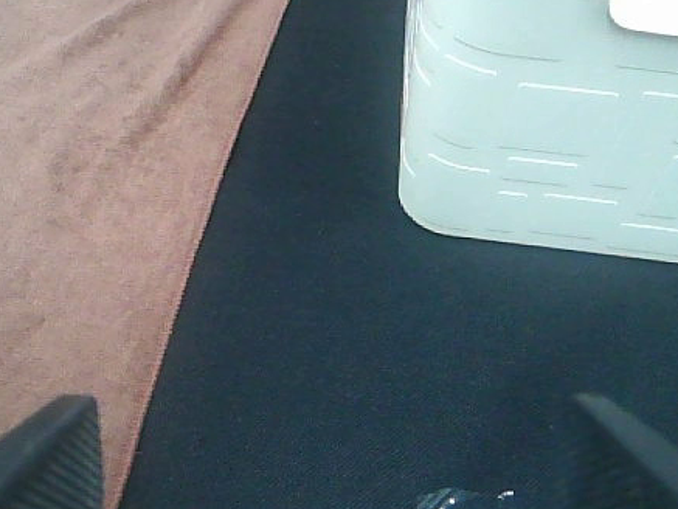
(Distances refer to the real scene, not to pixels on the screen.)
Could you work out the distance between the spot at (343,250) and the spot at (323,65)? Roughly is fine. Reply in plain English. The segment joining the spot at (343,250) and the spot at (323,65) has a length of 7 inches.
Need the closer of the spot at (529,495) and the spot at (337,146) to the camera. Reply in plain English. Comparing the spot at (529,495) and the spot at (337,146), the smaller distance from the camera belongs to the spot at (529,495).
Which object, the spot at (323,65) or the spot at (343,250), has more distance to the camera? Reply in plain English. Of the two, the spot at (323,65) and the spot at (343,250), the farther is the spot at (323,65).
How far does the spot at (529,495) sit from the spot at (87,79)? Roughly is fine. Reply in plain English. Taking depth into account, the spot at (87,79) and the spot at (529,495) are 15 inches apart.
What's the z-distance of the spot at (87,79) from the camera? Roughly is fine. Reply in plain English. The spot at (87,79) appears at a camera distance of 21 inches.
